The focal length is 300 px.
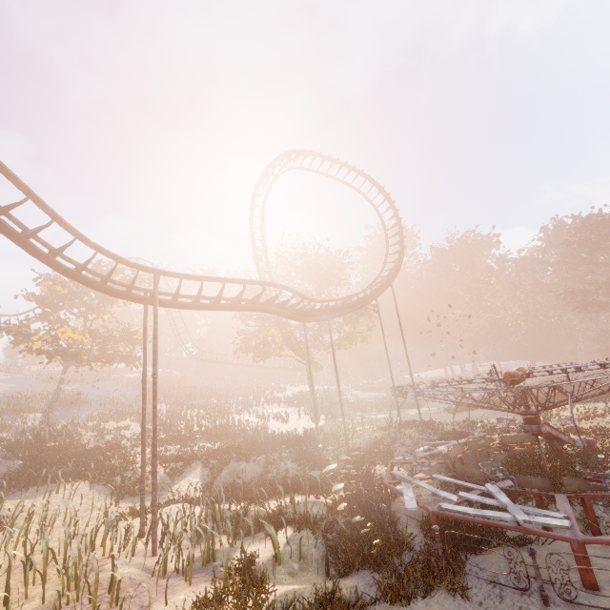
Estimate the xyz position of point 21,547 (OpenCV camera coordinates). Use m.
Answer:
(-10.76, 9.20, 11.57)

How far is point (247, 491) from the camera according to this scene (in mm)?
16359

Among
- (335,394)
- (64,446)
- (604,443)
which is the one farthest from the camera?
(335,394)

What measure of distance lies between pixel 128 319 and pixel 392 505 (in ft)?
197

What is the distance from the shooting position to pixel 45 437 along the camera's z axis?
987 inches

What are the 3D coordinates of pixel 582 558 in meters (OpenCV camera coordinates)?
(5.66, 5.16, 6.22)

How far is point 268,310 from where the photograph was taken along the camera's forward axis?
605 inches

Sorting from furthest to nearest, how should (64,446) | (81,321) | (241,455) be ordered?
(81,321) → (64,446) → (241,455)

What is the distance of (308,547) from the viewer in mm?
9352

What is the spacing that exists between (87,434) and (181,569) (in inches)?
929

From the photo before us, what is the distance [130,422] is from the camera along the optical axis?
30781 mm

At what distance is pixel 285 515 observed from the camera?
39.2ft

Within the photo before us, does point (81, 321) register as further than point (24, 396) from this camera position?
Yes

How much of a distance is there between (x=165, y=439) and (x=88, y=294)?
14.8 meters

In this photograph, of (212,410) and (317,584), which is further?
(212,410)

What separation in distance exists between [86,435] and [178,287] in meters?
22.8

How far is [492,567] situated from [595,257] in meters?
64.5

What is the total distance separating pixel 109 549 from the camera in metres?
9.69

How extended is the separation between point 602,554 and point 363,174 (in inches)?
1019

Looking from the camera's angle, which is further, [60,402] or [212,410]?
[60,402]

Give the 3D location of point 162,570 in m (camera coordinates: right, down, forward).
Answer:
(-3.99, 7.43, 8.54)

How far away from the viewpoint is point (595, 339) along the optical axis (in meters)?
58.0

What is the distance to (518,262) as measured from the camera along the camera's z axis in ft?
255
